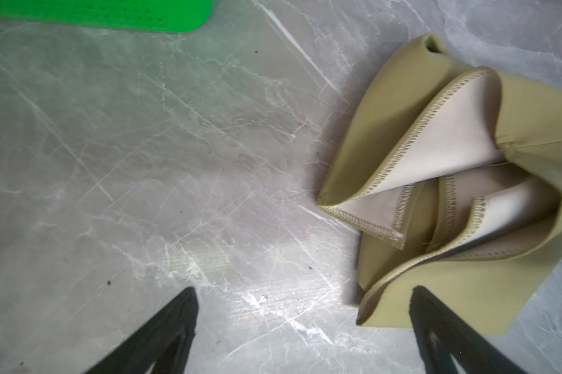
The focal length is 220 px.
the olive skirt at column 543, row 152 forward separation from the gripper tips along the approach axis: 3.2 inches.
the olive skirt side-to-side offset from the jaws: Right by 6.7 inches.
the olive skirt up/down offset (gripper frame): Up by 1.2 inches.
